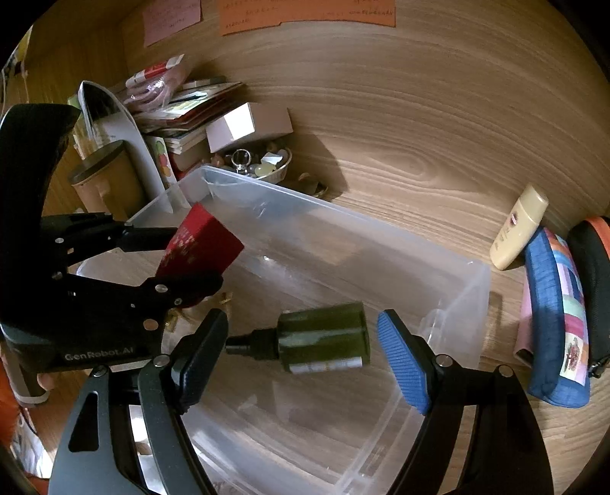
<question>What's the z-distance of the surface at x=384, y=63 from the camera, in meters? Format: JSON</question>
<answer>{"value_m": 0.160}</answer>
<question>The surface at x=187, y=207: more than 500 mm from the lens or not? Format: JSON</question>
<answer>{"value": false}</answer>
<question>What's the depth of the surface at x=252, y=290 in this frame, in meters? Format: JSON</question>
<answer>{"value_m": 0.200}</answer>
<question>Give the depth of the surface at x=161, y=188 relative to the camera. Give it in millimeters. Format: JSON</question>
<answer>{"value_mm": 253}</answer>
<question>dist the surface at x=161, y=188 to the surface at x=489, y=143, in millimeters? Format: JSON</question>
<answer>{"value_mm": 379}</answer>
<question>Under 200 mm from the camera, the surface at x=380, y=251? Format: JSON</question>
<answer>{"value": true}</answer>
